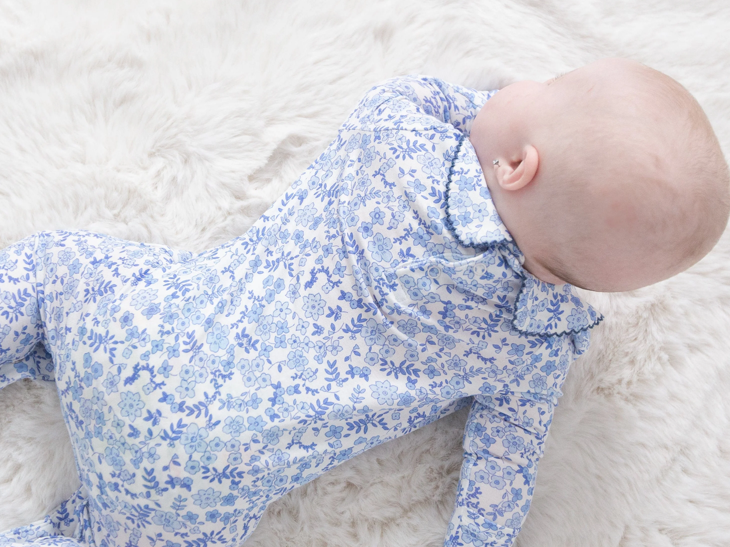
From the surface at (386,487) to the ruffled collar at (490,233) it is 21 cm.
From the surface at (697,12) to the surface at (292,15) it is 30 cm.
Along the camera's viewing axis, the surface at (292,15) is 75 cm out.
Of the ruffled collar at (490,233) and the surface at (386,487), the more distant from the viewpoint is the surface at (386,487).
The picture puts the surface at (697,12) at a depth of 75 cm.
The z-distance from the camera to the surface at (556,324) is 64 cm.
